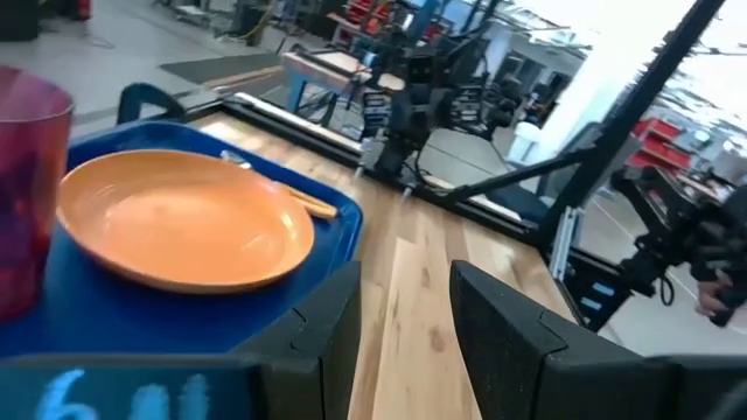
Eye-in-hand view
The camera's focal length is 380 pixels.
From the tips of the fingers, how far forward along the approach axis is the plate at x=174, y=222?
around 28.8 cm
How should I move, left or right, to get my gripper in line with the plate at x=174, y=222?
left
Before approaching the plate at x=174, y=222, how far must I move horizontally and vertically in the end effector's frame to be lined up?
left 23.3 cm, down 9.4 cm
